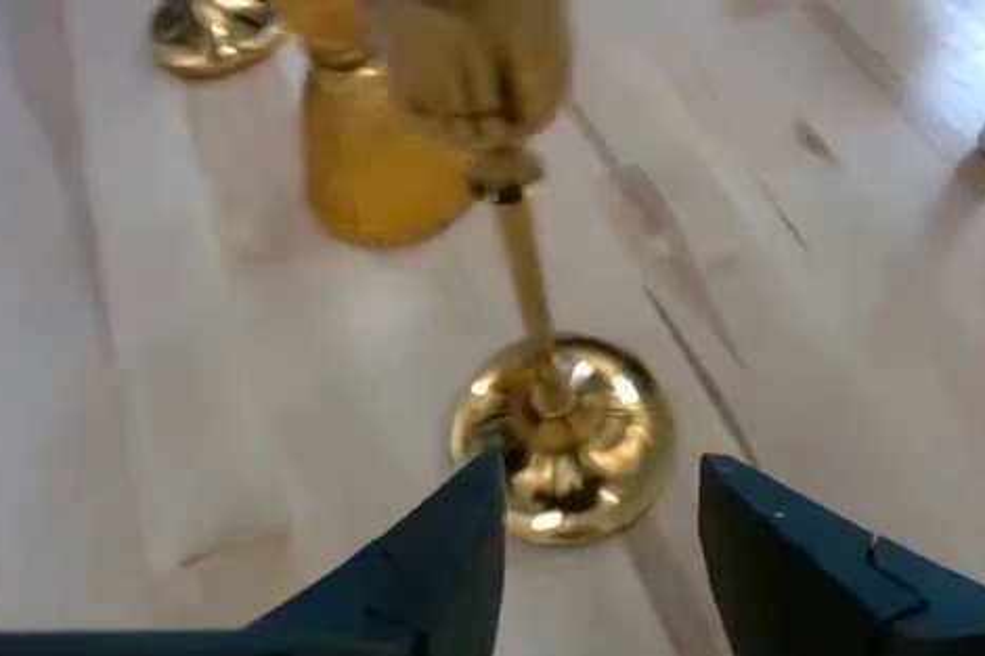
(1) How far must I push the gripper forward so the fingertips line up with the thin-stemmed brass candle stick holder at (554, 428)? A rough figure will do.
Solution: 9 cm
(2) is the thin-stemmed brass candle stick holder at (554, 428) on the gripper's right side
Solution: No
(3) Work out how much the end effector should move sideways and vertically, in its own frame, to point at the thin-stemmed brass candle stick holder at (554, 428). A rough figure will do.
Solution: Left: 1 cm / down: 3 cm
